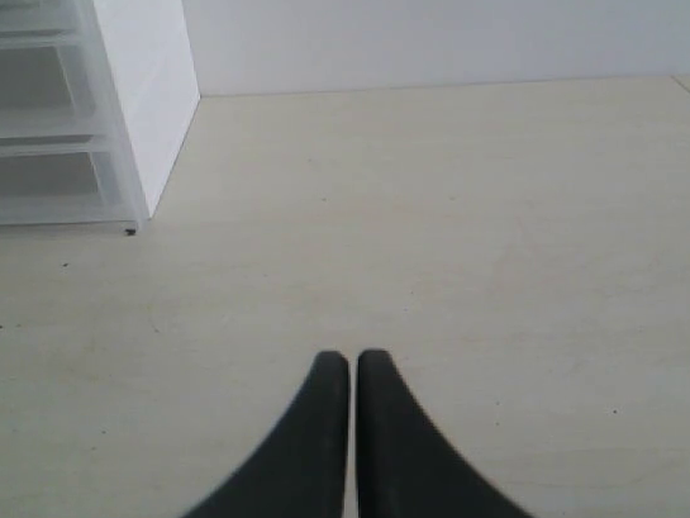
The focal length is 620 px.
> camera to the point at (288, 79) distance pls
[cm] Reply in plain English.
Measured from the camera, the point at (288, 79) is 65.8cm away.
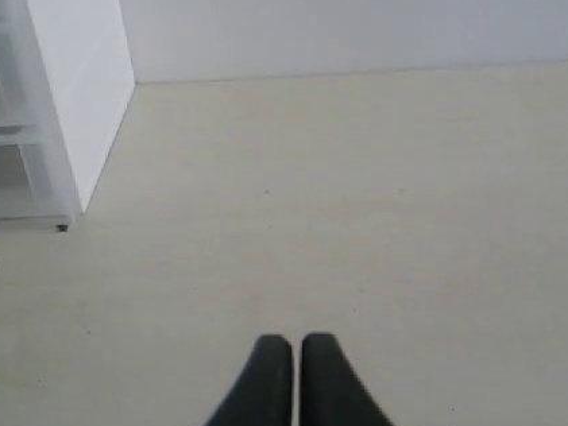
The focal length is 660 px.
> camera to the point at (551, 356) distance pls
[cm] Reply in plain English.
Measured from the camera, the point at (551, 356) is 35.6cm away.
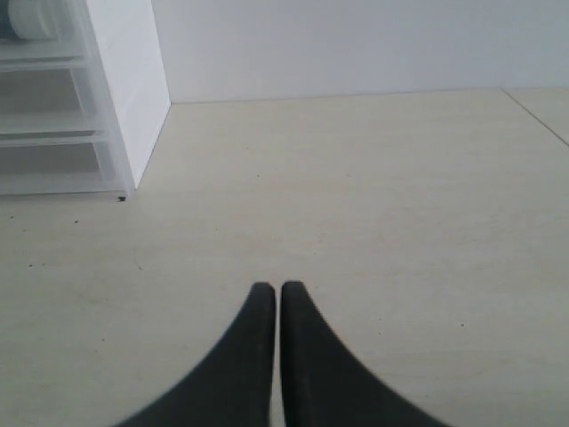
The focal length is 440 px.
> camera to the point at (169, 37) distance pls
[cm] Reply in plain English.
Measured from the camera, the point at (169, 37) is 61.4cm away.
